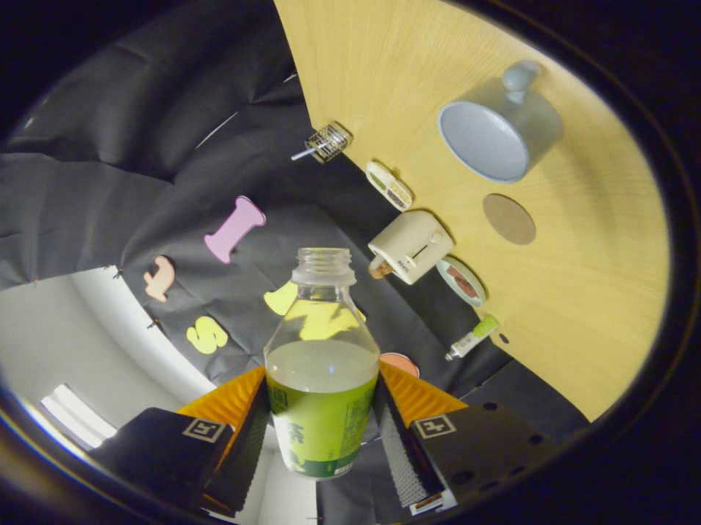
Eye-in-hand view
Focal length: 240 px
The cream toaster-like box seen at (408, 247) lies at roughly 58.3 cm from the camera.
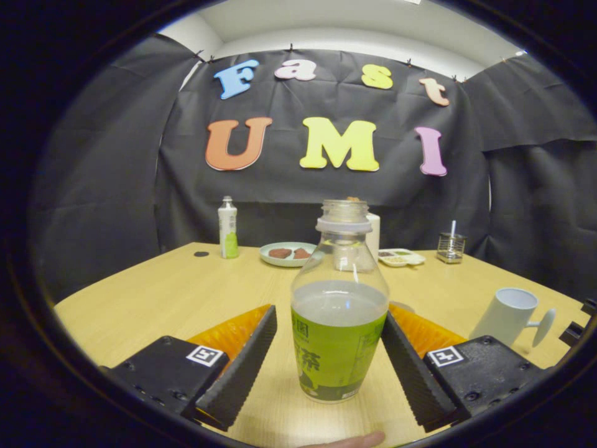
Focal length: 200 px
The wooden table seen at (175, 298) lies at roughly 30.6 cm from the camera.
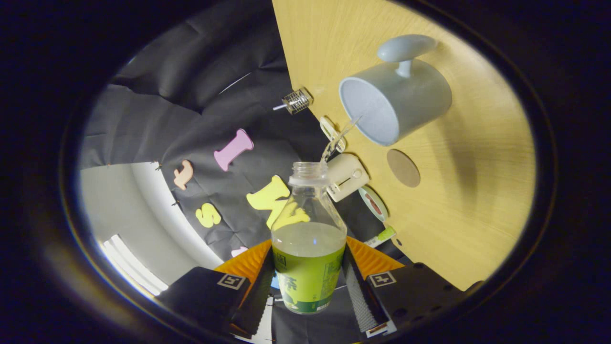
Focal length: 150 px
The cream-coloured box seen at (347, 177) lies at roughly 55.8 cm from the camera.
